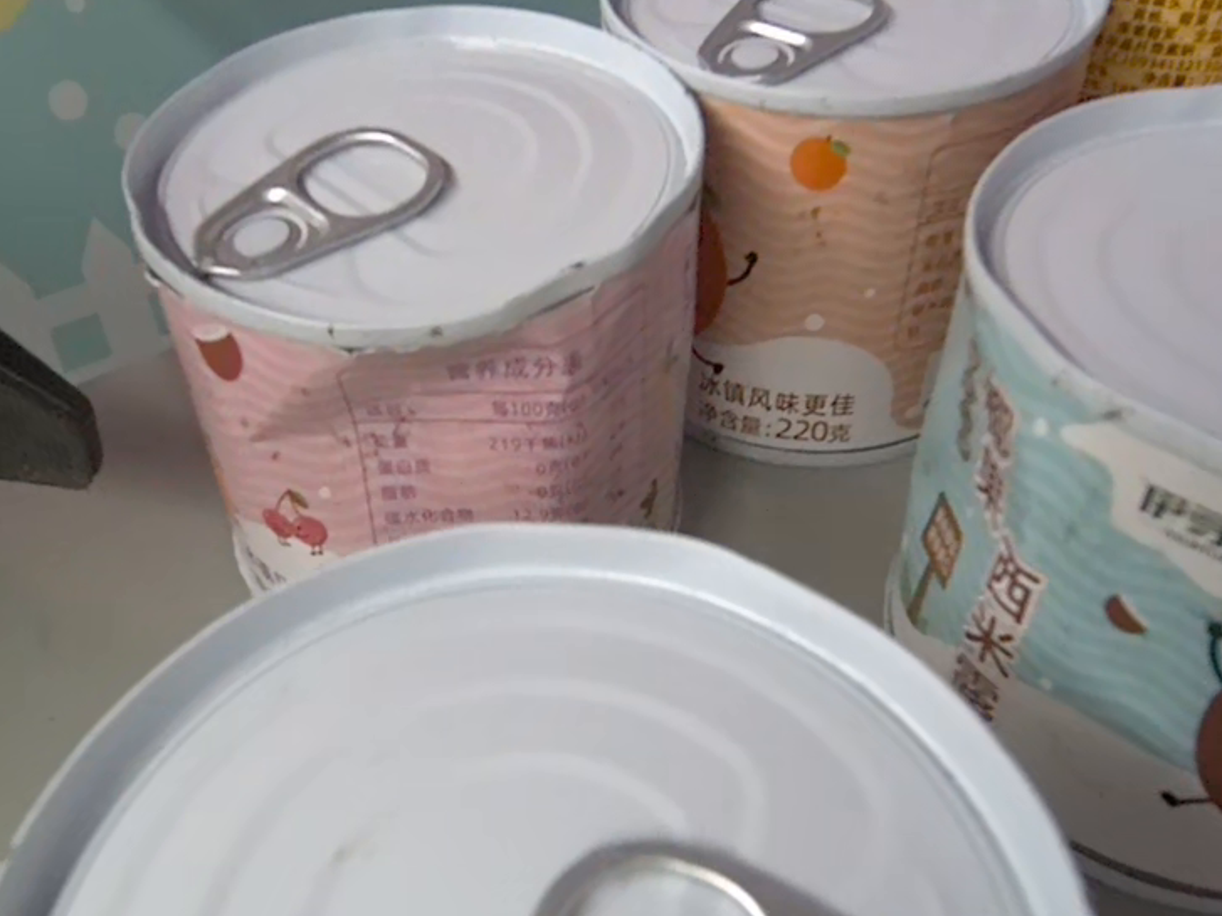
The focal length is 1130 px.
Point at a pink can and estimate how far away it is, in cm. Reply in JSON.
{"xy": [410, 200], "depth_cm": 14.0}
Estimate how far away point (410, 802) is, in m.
0.083
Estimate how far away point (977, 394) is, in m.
0.130
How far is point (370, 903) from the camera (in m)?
0.077
